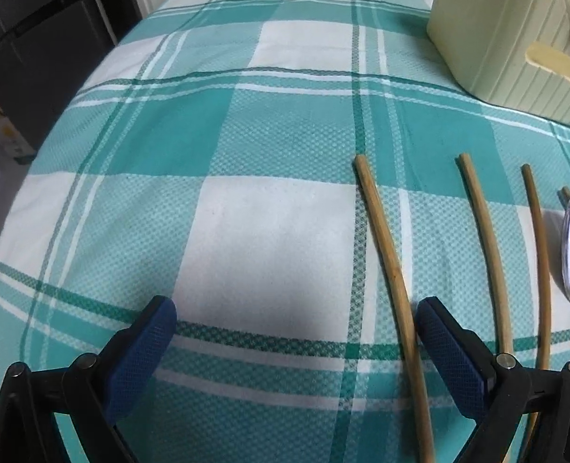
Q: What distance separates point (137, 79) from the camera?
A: 19.5 centimetres
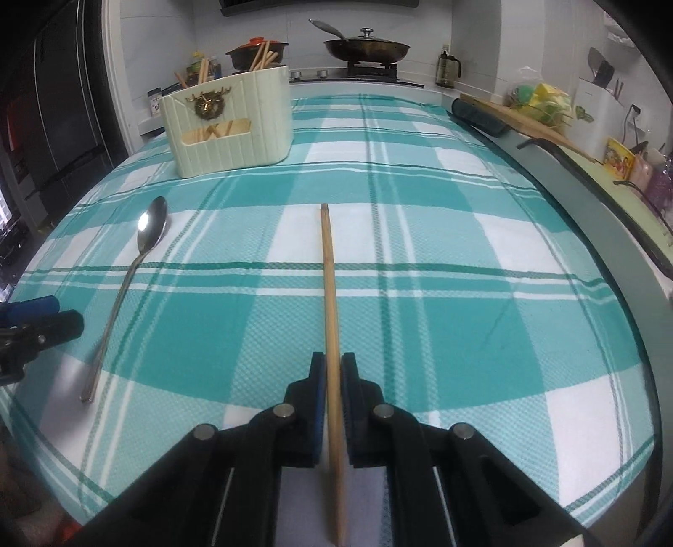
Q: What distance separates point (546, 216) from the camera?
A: 21.8 centimetres
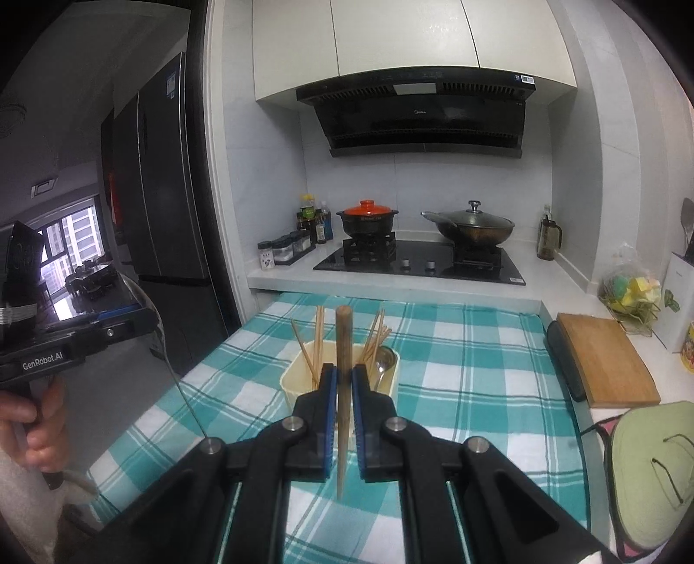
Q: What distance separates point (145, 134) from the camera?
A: 81.0 centimetres
